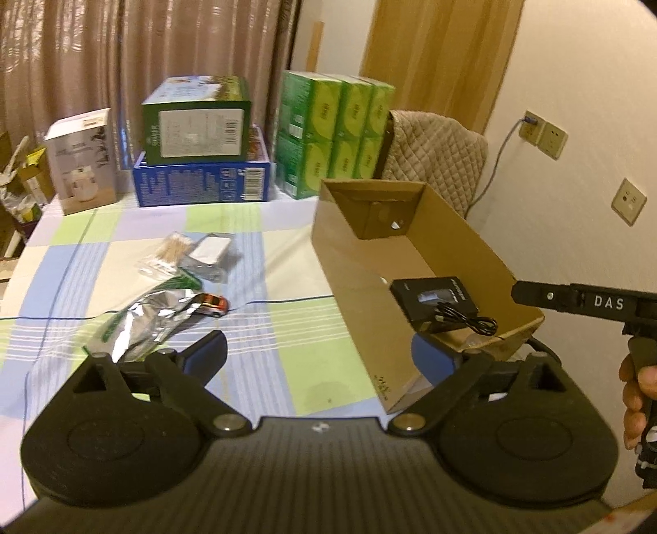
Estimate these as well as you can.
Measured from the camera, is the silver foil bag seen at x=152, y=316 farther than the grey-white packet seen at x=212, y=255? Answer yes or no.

No.

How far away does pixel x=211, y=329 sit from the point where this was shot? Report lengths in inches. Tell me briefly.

The z-distance from the camera to pixel x=211, y=329 is 15.4 inches.

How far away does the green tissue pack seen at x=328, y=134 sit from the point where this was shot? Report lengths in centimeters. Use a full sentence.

The range from the camera to the green tissue pack seen at x=328, y=134 is 60.0 centimeters.

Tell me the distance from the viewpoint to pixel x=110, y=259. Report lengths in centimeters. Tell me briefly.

The camera sees pixel x=110, y=259 at a depth of 43.8 centimeters.

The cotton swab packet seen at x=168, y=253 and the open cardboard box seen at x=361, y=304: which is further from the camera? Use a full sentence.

Of the cotton swab packet seen at x=168, y=253 and the open cardboard box seen at x=361, y=304, the one with the larger depth is the cotton swab packet.

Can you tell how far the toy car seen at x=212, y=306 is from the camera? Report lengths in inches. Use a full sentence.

The distance from the camera to the toy car seen at x=212, y=306 is 15.8 inches.

